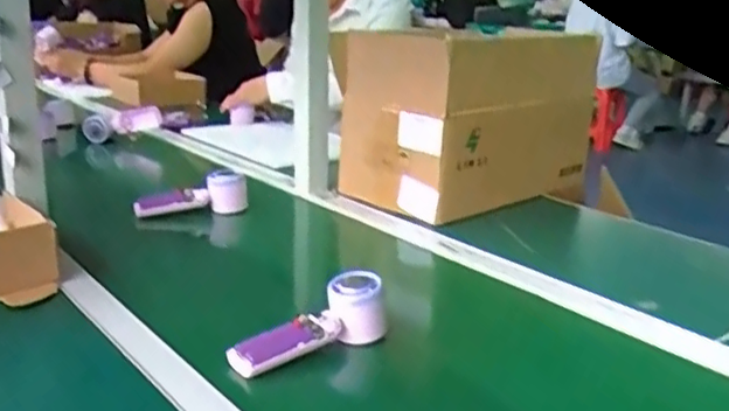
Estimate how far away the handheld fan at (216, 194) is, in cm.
114.5
